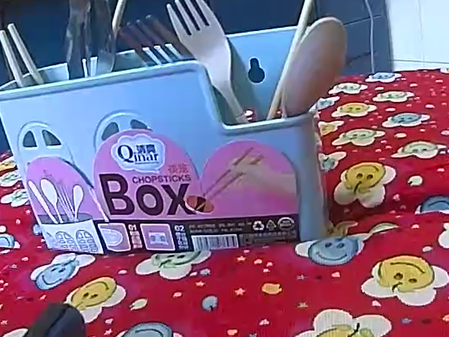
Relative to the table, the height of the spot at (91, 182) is 4.5 cm.
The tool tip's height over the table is 5.8 cm.
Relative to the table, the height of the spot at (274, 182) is 3.3 cm.
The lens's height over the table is 14.1 cm.
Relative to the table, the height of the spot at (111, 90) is 9.6 cm.
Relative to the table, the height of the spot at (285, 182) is 3.3 cm.
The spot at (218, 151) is 5.5 cm above the table.
